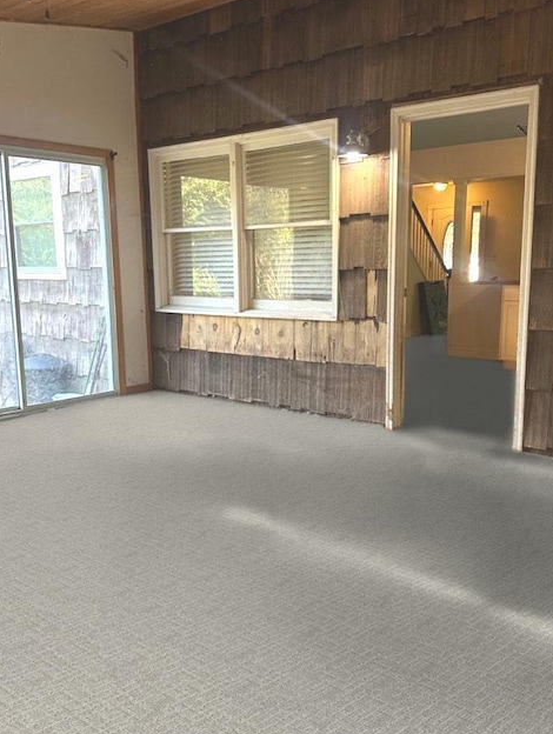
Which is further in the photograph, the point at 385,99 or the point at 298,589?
the point at 385,99

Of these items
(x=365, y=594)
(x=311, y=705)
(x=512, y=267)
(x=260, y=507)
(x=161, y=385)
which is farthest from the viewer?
(x=512, y=267)

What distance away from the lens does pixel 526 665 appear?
2.15m

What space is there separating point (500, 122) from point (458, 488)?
5.11 m

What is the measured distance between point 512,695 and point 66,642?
1377 mm

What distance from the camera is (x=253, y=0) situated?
5.54 m

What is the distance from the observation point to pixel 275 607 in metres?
2.52

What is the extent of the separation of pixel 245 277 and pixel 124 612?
3950 mm

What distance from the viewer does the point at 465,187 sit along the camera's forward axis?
934cm

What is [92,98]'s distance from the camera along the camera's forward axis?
610cm

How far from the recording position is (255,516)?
11.3 feet

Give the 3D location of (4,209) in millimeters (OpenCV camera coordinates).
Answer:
(-2118, -1220, 5602)

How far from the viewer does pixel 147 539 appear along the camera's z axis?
3.16 meters

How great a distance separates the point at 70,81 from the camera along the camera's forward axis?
19.4 feet

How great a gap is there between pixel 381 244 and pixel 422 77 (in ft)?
3.68

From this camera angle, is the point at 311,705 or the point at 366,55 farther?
the point at 366,55

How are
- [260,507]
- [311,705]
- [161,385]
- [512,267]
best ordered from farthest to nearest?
[512,267] → [161,385] → [260,507] → [311,705]

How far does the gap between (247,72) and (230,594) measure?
4.39 m

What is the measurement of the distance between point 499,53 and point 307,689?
154 inches

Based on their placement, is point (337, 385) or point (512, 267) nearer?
point (337, 385)

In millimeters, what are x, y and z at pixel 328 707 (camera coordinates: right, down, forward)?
(144, 938, 1955)

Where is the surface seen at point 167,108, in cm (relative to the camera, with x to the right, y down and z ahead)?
(-95, -225, 630)

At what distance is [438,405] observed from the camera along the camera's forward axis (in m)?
6.02
